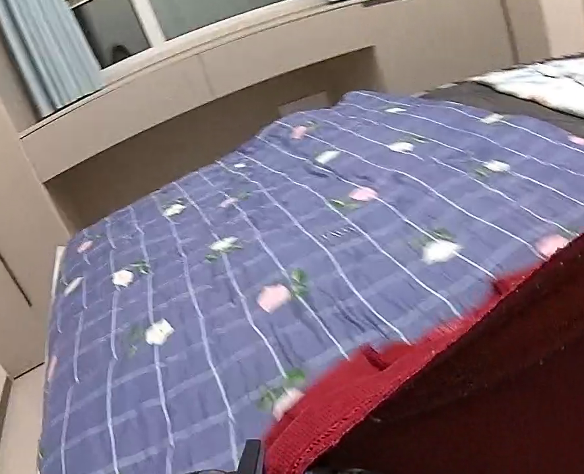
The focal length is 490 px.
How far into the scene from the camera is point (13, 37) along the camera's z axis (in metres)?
1.749

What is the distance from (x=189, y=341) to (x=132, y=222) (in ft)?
1.990

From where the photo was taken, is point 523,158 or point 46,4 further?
point 46,4

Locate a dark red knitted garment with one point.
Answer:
[575,353]

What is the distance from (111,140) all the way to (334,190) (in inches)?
41.98

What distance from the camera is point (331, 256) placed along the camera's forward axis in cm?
68.6

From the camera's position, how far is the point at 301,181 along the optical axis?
100.0cm

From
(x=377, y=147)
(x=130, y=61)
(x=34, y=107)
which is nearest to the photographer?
(x=377, y=147)

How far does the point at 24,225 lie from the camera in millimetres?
1614

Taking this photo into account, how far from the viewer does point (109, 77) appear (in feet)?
6.766

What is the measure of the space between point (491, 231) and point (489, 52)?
1808 millimetres

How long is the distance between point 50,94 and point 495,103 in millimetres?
1724

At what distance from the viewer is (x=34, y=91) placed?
1.859 meters

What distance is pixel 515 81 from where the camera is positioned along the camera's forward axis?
4.168ft

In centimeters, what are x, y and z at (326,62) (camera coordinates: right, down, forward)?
(14.0, -72.6, 194.1)

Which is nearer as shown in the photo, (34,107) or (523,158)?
(523,158)

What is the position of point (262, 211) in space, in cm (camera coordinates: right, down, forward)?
(-5.5, -4.9, 92.3)

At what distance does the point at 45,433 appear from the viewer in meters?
0.539
